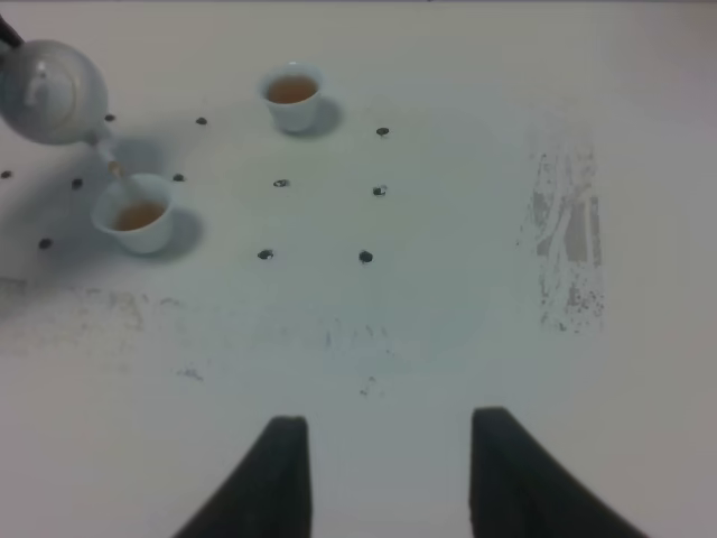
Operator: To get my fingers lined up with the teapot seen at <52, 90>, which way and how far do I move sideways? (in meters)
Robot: Left: 0.200 meters
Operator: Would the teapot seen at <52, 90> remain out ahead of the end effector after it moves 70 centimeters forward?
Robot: No
